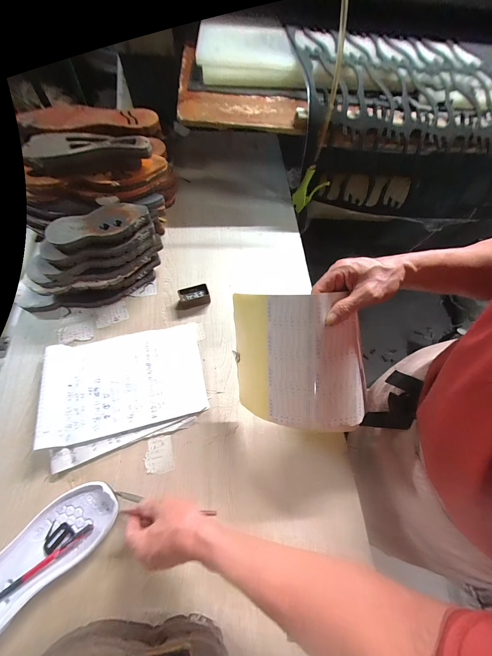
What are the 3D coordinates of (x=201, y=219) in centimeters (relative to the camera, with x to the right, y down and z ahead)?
(-13.7, -33.6, 75.1)

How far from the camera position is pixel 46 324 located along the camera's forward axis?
549 millimetres

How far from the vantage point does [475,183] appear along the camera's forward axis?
0.65 meters

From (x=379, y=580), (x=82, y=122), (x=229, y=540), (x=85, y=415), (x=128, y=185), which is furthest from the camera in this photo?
(x=82, y=122)

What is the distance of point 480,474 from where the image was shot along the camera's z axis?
233 millimetres

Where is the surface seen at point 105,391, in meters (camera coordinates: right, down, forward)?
(-0.279, 0.127, 0.480)

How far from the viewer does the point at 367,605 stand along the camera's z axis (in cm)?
22.3

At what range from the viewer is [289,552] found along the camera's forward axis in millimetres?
278

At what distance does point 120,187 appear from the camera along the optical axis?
51.4cm

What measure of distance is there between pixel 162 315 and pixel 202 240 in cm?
24.7

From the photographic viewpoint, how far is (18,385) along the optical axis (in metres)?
0.49

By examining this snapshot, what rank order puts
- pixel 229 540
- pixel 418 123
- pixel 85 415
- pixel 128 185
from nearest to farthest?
1. pixel 229 540
2. pixel 85 415
3. pixel 128 185
4. pixel 418 123

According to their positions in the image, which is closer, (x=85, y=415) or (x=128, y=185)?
(x=85, y=415)

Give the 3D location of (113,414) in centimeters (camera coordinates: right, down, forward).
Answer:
(-25.4, 16.5, 46.3)

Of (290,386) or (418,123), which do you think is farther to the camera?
(418,123)

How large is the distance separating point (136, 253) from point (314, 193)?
50.5 cm

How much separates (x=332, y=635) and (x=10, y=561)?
0.46 metres

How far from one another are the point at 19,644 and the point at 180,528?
310mm

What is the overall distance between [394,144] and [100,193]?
2.261 feet

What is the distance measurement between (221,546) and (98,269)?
503 mm

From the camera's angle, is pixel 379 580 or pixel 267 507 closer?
pixel 379 580

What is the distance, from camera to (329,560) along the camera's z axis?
26.8cm

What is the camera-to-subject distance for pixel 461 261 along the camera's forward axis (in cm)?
31.7
